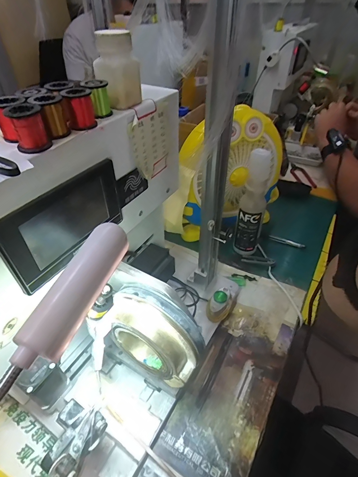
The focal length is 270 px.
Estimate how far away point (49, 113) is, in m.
0.228
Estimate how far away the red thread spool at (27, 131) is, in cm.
22.0
